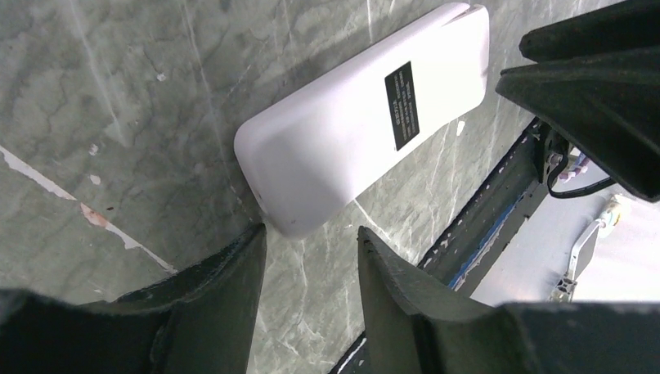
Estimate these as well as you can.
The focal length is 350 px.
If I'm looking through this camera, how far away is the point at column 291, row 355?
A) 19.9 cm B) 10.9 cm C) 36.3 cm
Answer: A
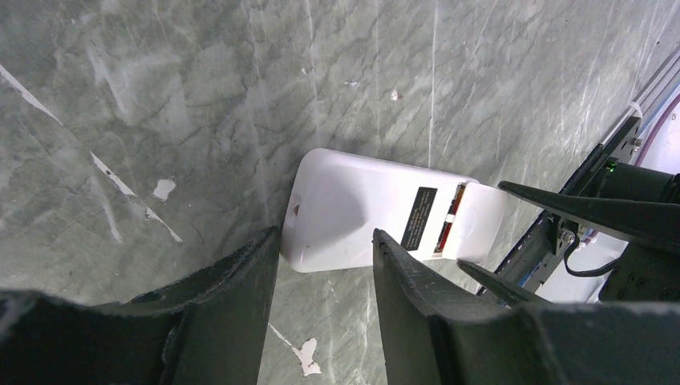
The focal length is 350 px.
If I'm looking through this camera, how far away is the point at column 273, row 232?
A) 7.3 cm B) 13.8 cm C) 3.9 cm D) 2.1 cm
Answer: B
